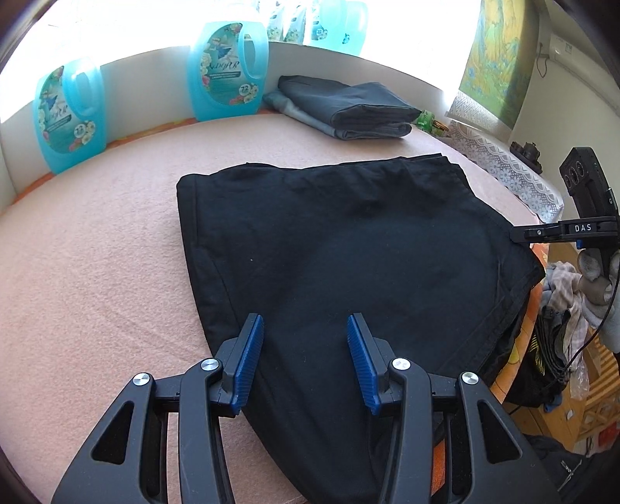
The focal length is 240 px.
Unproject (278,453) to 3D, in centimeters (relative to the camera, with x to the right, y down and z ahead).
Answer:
(-1.2, 8.9, 8.1)

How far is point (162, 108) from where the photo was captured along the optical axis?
36.4 centimetres

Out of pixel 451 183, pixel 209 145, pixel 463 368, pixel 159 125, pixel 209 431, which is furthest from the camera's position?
pixel 159 125

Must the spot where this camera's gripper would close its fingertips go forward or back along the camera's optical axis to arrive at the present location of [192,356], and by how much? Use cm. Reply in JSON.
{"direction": "back", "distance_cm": 1.9}

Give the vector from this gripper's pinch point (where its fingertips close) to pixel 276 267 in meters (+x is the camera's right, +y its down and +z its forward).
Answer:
(-0.017, -0.029, 0.014)

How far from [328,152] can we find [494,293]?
27.8 cm

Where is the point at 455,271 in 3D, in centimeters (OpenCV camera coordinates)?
(12.1, 1.1, 16.5)

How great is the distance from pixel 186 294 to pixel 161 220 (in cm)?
8.6

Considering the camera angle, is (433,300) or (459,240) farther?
(459,240)

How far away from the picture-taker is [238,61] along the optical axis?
32.3 cm

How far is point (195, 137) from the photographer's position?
31.9 cm

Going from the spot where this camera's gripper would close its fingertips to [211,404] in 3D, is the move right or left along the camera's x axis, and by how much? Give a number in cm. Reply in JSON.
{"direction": "left", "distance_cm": 2.9}

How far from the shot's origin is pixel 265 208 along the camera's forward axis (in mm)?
171

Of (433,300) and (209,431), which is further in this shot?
(433,300)

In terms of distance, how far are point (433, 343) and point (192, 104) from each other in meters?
0.53

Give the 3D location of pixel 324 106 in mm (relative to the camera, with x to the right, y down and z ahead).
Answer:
(32, -256, 345)

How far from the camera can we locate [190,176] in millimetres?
175

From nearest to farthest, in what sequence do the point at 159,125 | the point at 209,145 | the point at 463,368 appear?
the point at 463,368 → the point at 209,145 → the point at 159,125

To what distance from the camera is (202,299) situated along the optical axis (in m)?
0.12

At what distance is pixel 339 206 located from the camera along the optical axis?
193 millimetres

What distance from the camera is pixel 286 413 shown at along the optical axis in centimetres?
9.3

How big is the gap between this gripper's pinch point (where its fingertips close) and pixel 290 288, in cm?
2.1

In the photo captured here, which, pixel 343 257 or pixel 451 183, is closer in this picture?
pixel 343 257

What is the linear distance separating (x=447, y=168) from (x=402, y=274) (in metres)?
0.20

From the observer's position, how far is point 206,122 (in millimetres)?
377

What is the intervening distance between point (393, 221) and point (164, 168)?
0.878ft
